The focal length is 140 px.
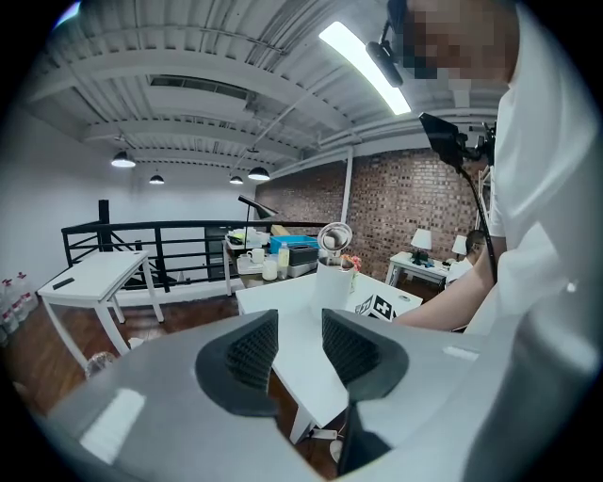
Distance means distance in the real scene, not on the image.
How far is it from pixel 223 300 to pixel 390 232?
2.70m

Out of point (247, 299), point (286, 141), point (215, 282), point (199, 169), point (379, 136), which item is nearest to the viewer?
point (247, 299)

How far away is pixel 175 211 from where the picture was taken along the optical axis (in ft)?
13.88

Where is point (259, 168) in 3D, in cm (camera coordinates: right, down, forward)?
(-98.2, -168.1, 303.3)

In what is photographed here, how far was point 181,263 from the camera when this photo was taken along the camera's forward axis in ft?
9.79

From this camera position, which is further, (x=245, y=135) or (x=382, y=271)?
(x=245, y=135)

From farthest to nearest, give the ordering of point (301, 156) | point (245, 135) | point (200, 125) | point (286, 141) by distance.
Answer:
point (301, 156), point (286, 141), point (245, 135), point (200, 125)

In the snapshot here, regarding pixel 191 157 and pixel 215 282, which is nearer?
pixel 215 282

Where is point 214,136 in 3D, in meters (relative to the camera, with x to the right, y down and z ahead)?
(-1.981, -2.387, 2.488)

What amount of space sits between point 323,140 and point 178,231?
512.1cm

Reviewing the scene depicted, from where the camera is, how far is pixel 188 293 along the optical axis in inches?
57.79

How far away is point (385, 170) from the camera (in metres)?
2.09

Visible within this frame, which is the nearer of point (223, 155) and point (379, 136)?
point (379, 136)

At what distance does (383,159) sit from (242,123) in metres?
3.05

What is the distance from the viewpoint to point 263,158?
15.676 feet

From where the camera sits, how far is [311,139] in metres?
3.02

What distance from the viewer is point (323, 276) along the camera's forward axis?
18.55 inches

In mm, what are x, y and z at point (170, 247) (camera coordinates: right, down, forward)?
(-4025, 188, 3432)

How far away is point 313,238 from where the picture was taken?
139.9cm

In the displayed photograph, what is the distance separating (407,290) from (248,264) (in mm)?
2364

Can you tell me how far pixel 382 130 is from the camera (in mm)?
1687

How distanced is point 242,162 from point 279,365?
596.8 centimetres

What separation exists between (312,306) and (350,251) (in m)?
2.45
